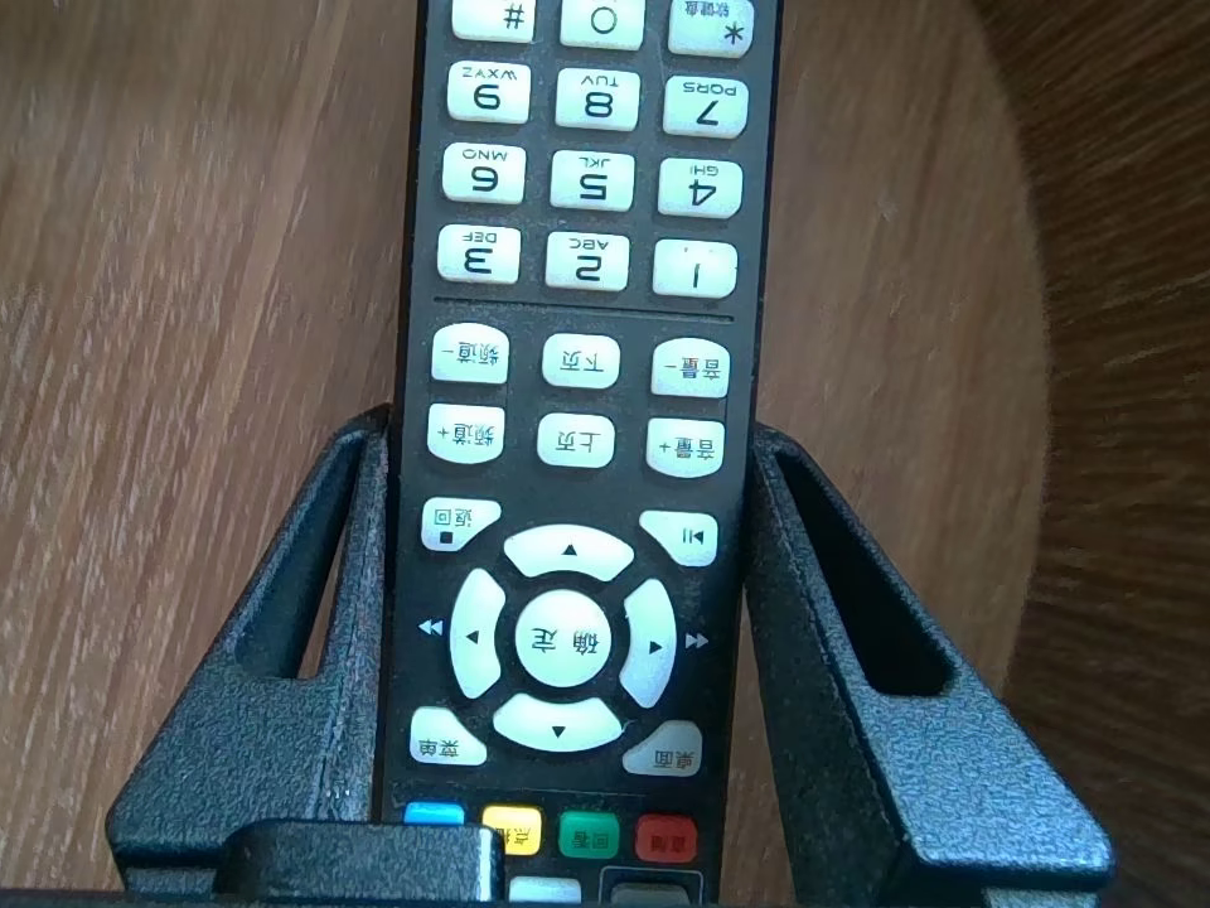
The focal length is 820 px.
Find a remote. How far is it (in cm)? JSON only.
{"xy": [589, 184], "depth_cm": 9.4}
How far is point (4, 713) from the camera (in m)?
0.14
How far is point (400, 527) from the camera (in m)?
0.09
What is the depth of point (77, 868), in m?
0.14
